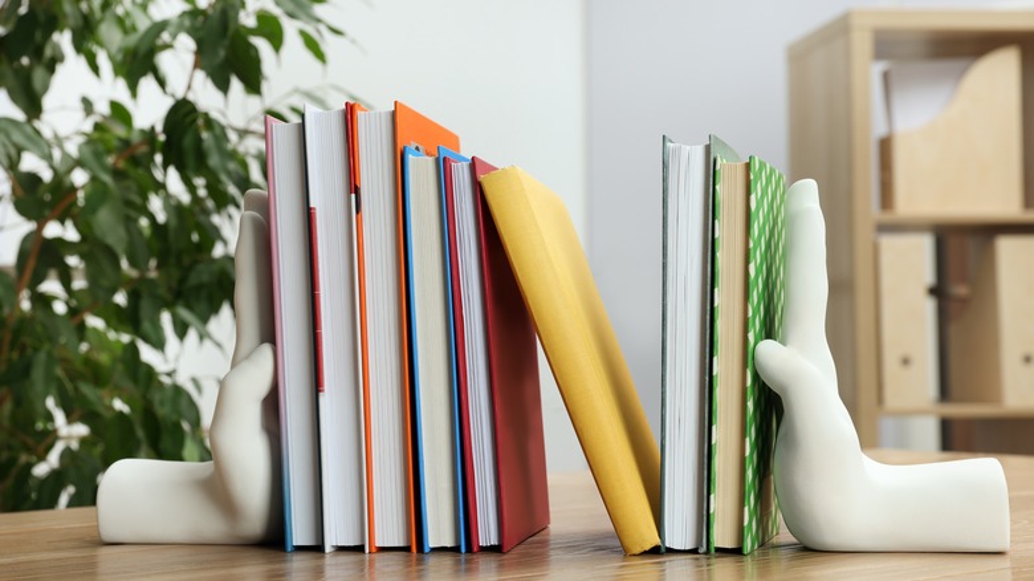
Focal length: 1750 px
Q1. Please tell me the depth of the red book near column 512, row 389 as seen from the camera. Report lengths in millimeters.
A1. 974 mm from the camera.

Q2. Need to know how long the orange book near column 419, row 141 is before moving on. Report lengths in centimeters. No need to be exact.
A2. 24 cm.

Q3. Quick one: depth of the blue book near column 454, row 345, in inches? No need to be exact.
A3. The depth is 37 in.

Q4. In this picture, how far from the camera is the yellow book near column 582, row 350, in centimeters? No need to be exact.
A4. 91 cm.

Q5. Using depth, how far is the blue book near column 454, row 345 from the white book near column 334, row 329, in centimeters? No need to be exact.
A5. roughly 6 cm

